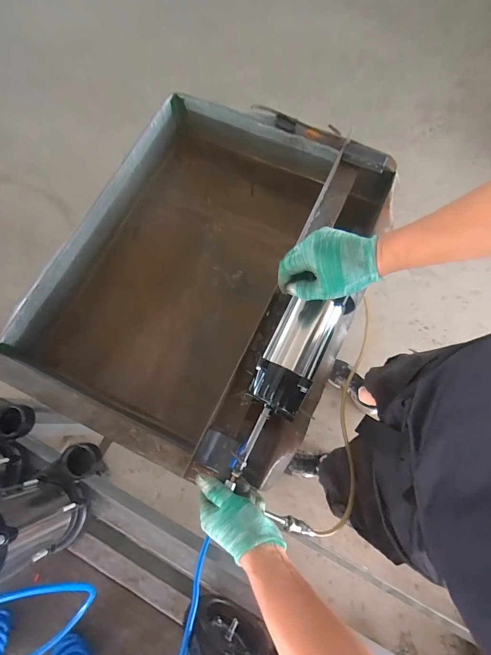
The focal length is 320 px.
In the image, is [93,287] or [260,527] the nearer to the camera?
[260,527]

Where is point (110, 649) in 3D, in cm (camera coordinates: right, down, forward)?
(-20.1, 47.8, 44.4)

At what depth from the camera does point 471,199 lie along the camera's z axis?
0.359 m

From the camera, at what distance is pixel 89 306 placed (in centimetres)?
78.9

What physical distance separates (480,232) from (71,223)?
1882 mm

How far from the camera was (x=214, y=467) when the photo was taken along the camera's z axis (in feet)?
1.674

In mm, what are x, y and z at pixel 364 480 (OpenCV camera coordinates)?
(204, 263, 529)

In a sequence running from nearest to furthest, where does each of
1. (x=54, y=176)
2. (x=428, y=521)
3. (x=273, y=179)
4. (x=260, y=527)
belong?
(x=428, y=521)
(x=260, y=527)
(x=273, y=179)
(x=54, y=176)

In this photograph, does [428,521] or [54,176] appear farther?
[54,176]

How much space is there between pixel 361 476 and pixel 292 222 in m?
0.670

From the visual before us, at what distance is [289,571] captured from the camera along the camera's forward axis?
0.353 metres

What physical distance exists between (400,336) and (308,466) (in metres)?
0.695

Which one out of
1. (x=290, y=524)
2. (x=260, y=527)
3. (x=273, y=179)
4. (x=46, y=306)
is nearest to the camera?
(x=260, y=527)

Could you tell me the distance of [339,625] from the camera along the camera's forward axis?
303 millimetres

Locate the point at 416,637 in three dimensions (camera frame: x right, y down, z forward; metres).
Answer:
(0.598, 1.088, 1.047)

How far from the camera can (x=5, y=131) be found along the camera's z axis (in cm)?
156.6

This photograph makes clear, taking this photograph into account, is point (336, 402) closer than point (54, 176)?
Yes

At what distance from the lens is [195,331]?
821 millimetres

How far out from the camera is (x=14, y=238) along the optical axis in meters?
1.569

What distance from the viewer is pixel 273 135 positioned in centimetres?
75.7

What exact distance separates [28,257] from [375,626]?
216.8cm

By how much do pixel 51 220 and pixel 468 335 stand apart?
82.24 inches

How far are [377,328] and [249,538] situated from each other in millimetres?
1192
